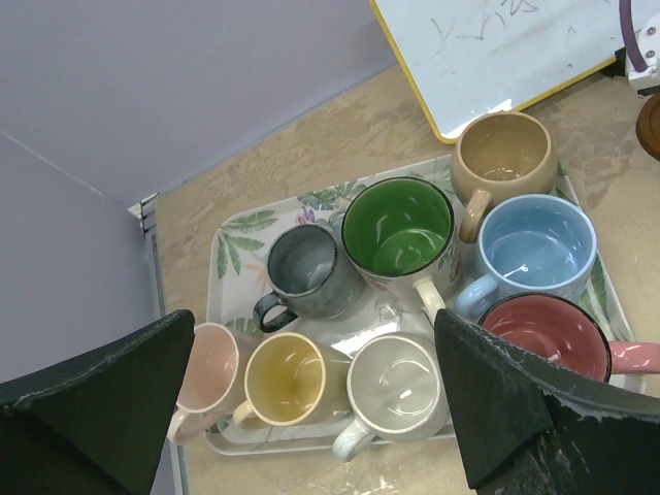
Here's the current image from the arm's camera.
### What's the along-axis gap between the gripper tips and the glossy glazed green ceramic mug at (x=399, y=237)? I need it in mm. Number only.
230

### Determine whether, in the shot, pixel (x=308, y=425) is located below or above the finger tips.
below

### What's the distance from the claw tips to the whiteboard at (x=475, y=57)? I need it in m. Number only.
0.441

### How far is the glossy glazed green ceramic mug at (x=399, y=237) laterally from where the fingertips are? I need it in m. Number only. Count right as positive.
0.081

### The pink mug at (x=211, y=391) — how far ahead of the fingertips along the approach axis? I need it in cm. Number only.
9.9

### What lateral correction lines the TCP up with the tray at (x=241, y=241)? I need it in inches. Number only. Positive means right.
-4.7

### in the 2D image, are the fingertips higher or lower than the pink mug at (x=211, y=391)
higher

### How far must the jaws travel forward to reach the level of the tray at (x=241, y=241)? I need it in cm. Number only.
30.7

